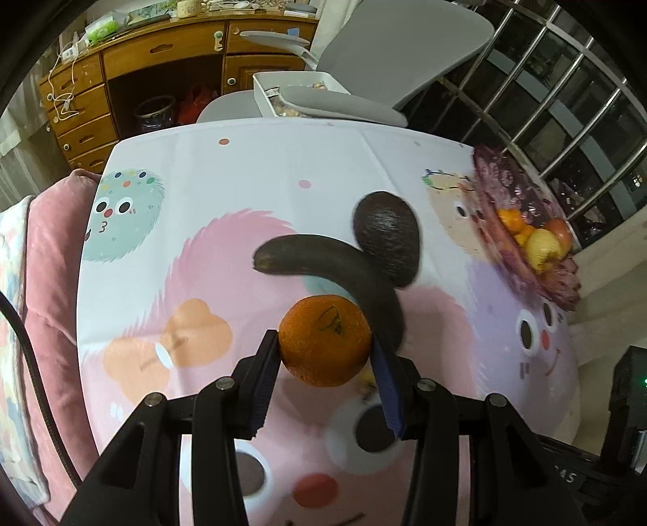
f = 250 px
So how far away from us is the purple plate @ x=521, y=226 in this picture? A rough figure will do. 29 centimetres
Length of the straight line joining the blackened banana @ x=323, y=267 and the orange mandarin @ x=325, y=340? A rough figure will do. 9 centimetres
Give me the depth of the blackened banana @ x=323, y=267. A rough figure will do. 18 centimetres
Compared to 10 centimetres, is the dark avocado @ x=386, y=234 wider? No
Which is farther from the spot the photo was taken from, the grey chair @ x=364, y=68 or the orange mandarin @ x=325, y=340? The grey chair
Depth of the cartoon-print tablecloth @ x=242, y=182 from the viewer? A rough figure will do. 23 centimetres
